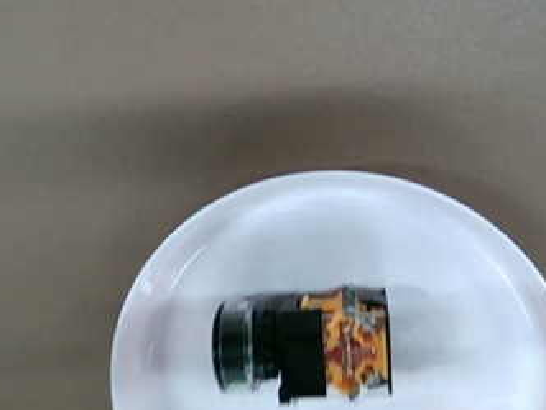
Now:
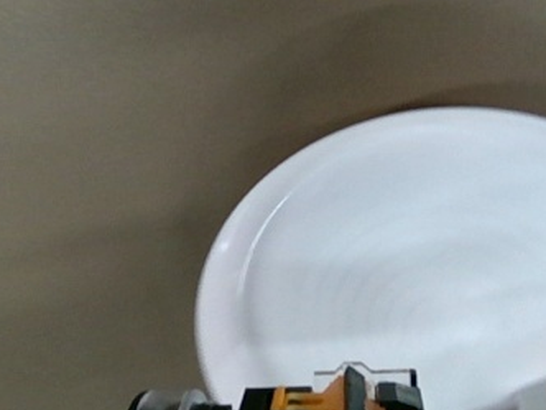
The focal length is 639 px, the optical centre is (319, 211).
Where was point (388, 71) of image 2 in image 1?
[325, 143]
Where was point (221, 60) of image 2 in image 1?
[187, 109]
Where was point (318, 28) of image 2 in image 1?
[273, 98]
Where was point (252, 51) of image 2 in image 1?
[215, 107]
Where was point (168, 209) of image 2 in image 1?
[111, 233]
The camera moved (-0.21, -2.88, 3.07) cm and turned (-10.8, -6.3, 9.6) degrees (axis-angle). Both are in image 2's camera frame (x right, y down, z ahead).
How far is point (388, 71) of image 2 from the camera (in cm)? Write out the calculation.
Match in image 1: (325, 143)
Lens distortion: small
Without the rotation = (325, 143) rotated by (10.8, 6.3, -9.6) degrees = (375, 11)
Parallax in y = 11 - 71 = -60 px
Pixels from centre = 11 - 211 = -200 px
Depth = (focal length · move down - pixels from centre · move ahead) / parallax = (639 · (-2.88) - (-200) · 3.07) / (-60) = (-1840.32 - (-614)) / (-60) = -1226.32 / (-60) = 20.4 cm
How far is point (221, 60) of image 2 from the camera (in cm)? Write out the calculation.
Match in image 1: (187, 109)
Lens distortion: small
Without the rotation = (187, 109) rotated by (10.8, 6.3, -9.6) degrees = (229, 2)
Parallax in y = 2 - 60 = -58 px
Pixels from centre = 2 - 211 = -209 px
Depth = (focal length · move down - pixels from centre · move ahead) / parallax = (639 · (-2.88) - (-209) · 3.07) / (-58) = (-1840.32 - (-641.63)) / (-58) = -1198.69 / (-58) = 20.7 cm
